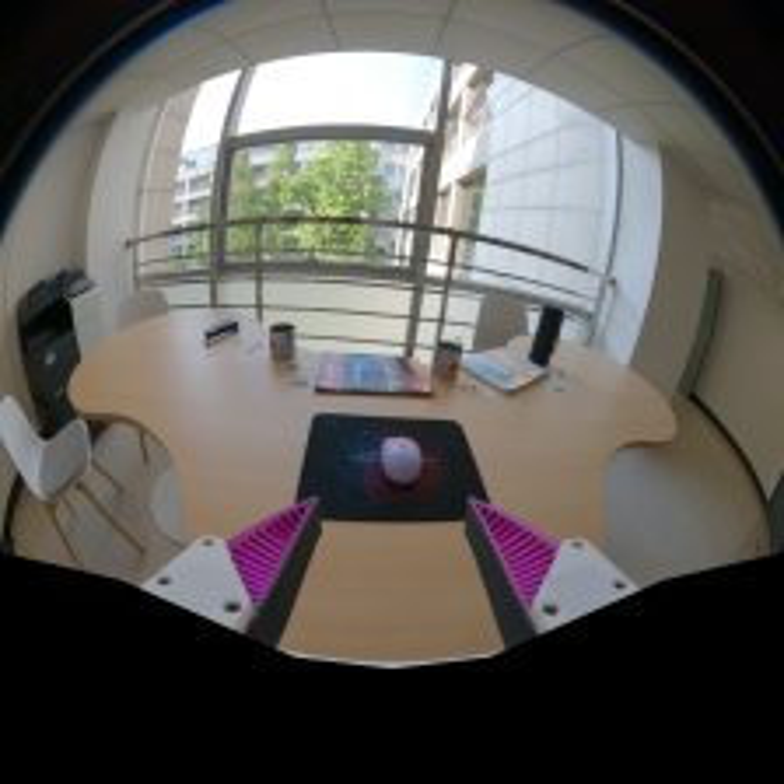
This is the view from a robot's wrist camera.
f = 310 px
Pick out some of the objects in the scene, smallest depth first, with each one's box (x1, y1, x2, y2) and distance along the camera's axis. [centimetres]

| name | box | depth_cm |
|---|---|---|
| pink computer mouse | [382, 438, 424, 483] | 46.8 |
| black mouse pad | [298, 413, 490, 522] | 49.7 |
| mug | [270, 322, 294, 360] | 75.0 |
| colorful book | [315, 354, 434, 396] | 75.1 |
| mug | [430, 340, 462, 378] | 77.0 |
| open magazine | [462, 346, 550, 392] | 87.8 |
| black cylindrical bottle | [528, 304, 564, 368] | 92.9 |
| white chair | [472, 294, 528, 354] | 167.6 |

